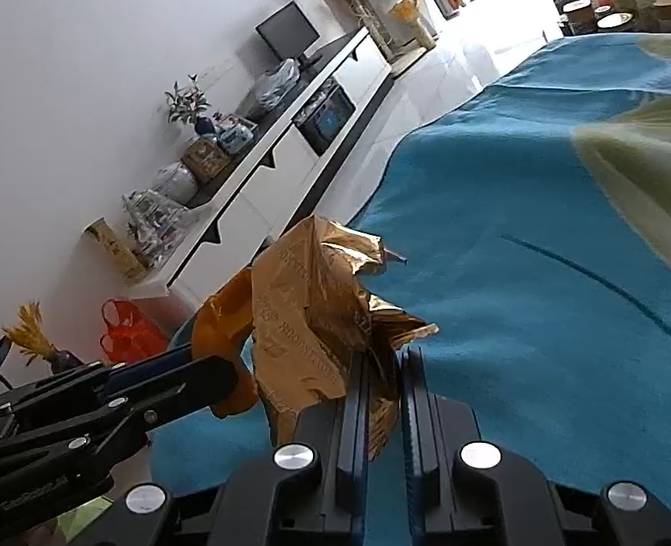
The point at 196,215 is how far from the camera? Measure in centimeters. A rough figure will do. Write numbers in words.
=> one hundred eighty-seven centimetres
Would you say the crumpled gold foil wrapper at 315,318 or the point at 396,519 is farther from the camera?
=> the point at 396,519
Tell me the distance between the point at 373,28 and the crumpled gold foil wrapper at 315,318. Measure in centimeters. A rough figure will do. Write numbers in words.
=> three hundred thirty-two centimetres
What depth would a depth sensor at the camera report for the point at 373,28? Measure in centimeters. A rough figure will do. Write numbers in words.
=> two hundred ninety-seven centimetres
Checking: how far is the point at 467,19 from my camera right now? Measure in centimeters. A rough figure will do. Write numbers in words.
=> three hundred thirteen centimetres
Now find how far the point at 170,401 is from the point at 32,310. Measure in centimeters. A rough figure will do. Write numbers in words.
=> one hundred sixty centimetres
